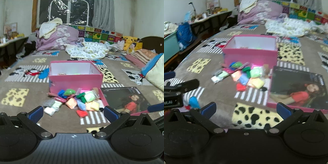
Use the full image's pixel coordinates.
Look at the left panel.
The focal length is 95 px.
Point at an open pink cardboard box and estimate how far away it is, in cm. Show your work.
Location: (74, 78)
Endpoints: (49, 78), (103, 77)
Span in the image = √((103 - 49)² + (78 - 77)²) = 54 px
True span ≈ 27.6 cm
Distance from the camera = focal length × true span / span in the image = 95 × 27.6 / 54 = 48.6 cm
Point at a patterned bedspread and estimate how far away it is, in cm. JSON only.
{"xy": [15, 88], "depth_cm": 49.0}
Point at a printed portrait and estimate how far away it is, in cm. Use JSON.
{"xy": [125, 99], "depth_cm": 43.1}
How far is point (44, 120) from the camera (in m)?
0.342
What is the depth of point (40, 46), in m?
1.379
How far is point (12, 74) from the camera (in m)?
0.642
